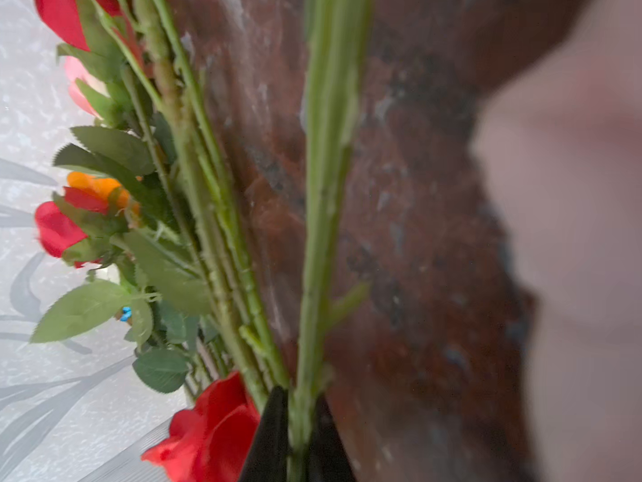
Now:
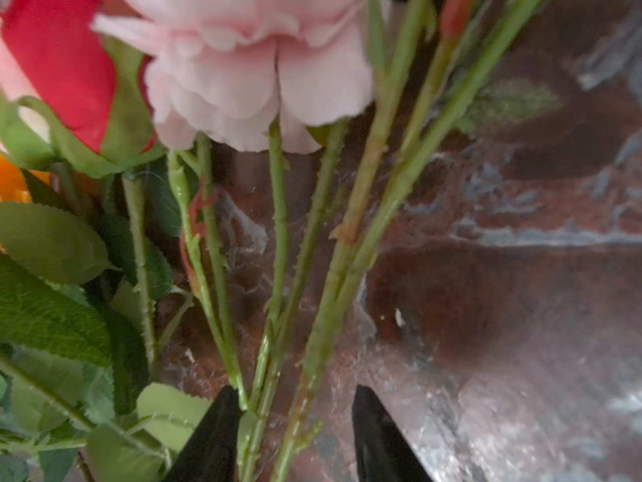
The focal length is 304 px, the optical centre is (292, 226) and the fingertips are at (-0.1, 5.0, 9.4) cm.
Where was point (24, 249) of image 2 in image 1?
[103, 148]
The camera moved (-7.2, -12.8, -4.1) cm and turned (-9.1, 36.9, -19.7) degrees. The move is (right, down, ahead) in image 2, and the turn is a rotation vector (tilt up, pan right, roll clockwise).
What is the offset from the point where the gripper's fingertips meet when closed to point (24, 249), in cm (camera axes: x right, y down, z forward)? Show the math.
Match in image 1: (103, 148)
Lens distortion: small
Without the rotation = (103, 148) rotated by (9.1, -36.9, 19.7) degrees = (-416, -271)
Shift in y = -271 - 249 = -520 px
Pixels from centre = -271 - 226 = -497 px
Depth = (focal length * move down - pixels from centre * move ahead) / shift = (304 * (-12.8) - (-497) * (-4.1)) / (-520) = (-3891.2 - 2037.7) / (-520) = -5928.9 / (-520) = 11.4 cm
Right of the camera = (x - centre x) * depth / focal length = (24 - 292) * 11.4 / 304 = -10.1 cm
Down from the camera = (y - centre y) * depth / focal length = (249 - 226) * 11.4 / 304 = 0.9 cm
Offset = (right, down, depth) - fingertips = (-10.1, 0.9, 11.4) - (-0.1, 5.0, 9.4) = (-10.0, -4.1, 2.0) cm
Between the fingers? no
